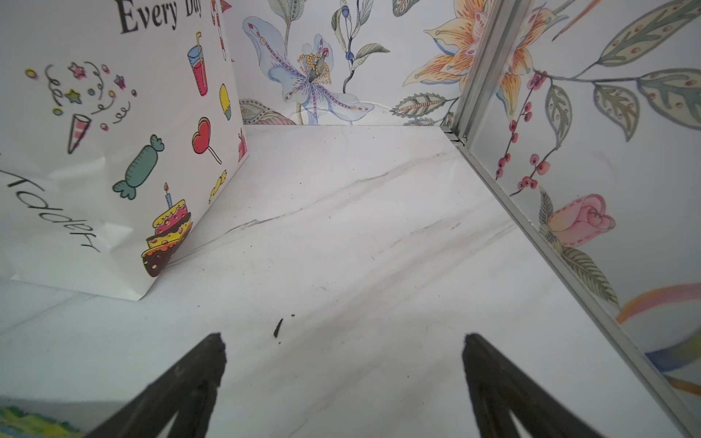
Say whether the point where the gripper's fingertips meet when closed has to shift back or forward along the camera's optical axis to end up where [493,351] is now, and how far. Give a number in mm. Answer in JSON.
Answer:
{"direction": "back", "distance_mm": 18}

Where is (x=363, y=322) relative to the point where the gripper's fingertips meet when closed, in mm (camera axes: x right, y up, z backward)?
(15, -29, -93)

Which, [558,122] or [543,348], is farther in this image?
[558,122]

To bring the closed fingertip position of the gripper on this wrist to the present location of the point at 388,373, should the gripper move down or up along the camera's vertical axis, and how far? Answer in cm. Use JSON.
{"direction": "down", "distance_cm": 5.2}

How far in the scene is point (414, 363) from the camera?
170 millimetres

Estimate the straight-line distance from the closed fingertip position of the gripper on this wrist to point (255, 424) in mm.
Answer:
96

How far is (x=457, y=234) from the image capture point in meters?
0.26

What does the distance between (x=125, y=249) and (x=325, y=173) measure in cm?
21.0

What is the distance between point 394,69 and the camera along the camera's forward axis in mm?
427

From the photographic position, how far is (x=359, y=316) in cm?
19.1

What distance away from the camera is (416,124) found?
1.585 feet

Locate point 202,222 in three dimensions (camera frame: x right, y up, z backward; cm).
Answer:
(-14.4, -1.1, -25.1)

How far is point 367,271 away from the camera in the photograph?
8.67 inches

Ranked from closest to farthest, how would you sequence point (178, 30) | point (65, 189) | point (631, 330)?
point (65, 189), point (178, 30), point (631, 330)

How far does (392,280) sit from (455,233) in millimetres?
94

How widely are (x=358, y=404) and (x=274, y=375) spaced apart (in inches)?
2.22

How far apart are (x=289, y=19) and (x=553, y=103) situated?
38.5cm

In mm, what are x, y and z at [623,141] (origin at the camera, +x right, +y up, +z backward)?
(282, 64, -245)

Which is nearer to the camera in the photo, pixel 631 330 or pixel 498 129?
pixel 631 330

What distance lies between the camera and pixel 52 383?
0.15m

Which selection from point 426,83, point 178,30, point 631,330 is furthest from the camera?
point 426,83

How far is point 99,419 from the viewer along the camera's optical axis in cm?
14.0

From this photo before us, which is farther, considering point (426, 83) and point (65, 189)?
point (426, 83)

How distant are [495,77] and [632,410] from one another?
0.41 metres

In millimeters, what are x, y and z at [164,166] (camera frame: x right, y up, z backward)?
(-127, 29, -174)

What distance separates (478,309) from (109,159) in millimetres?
271

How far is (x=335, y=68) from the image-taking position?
41.8 centimetres
